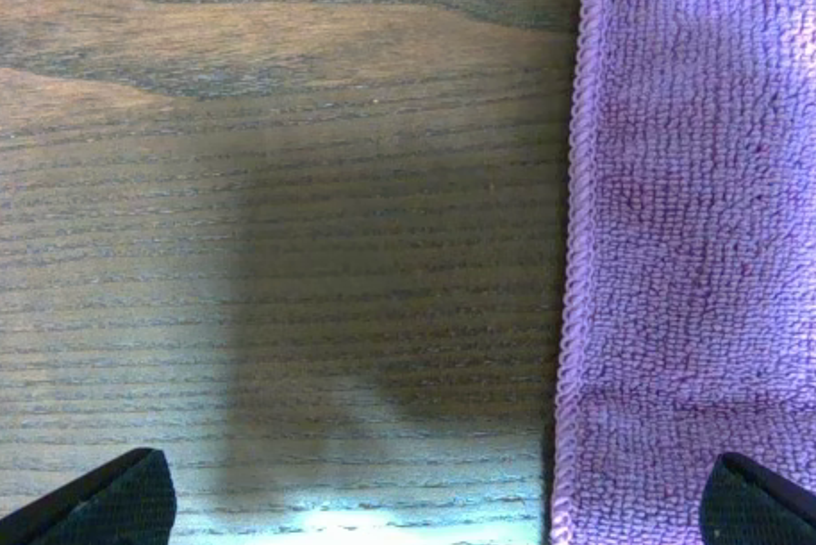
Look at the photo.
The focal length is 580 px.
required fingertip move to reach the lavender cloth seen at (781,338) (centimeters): 7.0 to the right, then 1.1 up, then 2.7 forward
